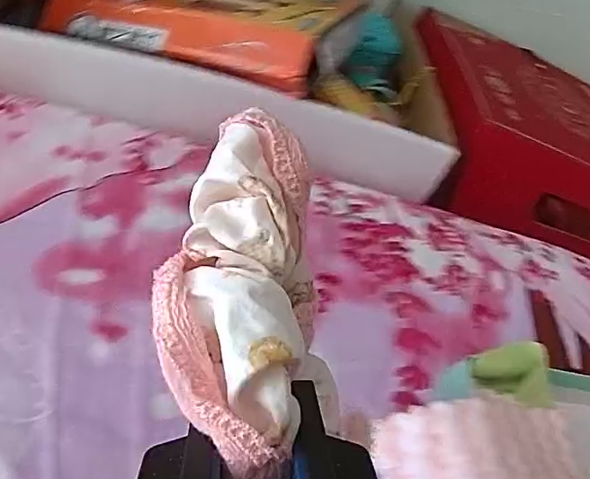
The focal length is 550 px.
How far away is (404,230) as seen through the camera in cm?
39.2

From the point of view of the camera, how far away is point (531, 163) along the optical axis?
493 millimetres

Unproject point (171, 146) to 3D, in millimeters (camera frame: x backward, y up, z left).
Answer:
(-370, 65, 84)

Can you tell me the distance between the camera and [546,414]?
279 millimetres

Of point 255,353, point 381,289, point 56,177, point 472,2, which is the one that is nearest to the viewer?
point 255,353

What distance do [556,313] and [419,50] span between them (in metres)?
0.30

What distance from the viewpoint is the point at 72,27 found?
0.40 meters

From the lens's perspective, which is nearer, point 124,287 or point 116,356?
point 116,356

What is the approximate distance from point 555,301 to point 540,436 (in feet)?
0.55

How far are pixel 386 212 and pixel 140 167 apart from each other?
0.18 m

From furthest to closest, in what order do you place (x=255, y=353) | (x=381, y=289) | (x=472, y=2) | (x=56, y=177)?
(x=472, y=2), (x=381, y=289), (x=56, y=177), (x=255, y=353)

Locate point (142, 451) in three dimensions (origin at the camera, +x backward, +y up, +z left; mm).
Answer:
(-229, -96, 68)

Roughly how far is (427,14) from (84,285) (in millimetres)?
540

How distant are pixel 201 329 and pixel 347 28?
1.270ft

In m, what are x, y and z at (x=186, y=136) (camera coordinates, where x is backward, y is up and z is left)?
(-0.395, 0.076, 0.079)

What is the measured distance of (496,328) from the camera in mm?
364

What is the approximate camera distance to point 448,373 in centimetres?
30.8

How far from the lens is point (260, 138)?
0.411ft

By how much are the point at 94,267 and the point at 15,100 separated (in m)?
0.16

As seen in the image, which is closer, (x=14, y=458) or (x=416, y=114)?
(x=14, y=458)

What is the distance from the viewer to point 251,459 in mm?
98

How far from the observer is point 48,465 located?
0.21m

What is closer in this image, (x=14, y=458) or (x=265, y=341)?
(x=265, y=341)
